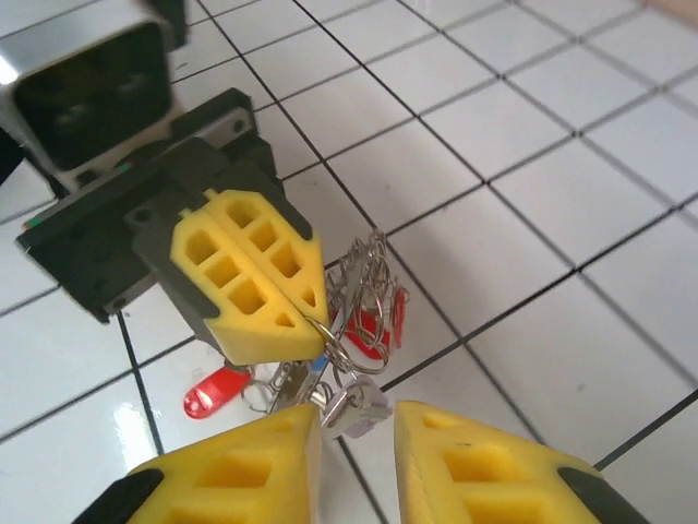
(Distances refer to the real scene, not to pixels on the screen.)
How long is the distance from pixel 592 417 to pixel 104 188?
10.94 inches

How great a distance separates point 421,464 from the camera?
0.213 feet

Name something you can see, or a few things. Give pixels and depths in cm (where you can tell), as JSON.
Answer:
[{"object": "keyring", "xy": [366, 278]}, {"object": "keys", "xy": [351, 406], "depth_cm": 15.5}]

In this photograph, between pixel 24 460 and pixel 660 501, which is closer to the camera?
pixel 660 501

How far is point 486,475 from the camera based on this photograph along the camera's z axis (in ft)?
0.236

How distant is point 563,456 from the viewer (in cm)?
6.6

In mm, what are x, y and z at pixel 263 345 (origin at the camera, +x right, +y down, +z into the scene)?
(-29, 27, 145)

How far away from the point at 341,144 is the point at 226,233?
0.872 feet

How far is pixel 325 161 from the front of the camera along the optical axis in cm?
38.3

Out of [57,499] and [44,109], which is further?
[57,499]

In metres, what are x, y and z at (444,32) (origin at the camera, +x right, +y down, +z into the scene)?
(0.105, -0.257, 0.470)

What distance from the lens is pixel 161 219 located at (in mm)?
145

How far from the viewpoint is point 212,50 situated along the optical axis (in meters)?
0.492

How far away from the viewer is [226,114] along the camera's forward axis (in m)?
0.176

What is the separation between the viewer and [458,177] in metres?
0.359

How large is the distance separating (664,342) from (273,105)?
0.382 metres

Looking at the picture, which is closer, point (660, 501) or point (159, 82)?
point (159, 82)

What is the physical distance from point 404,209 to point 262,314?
226mm
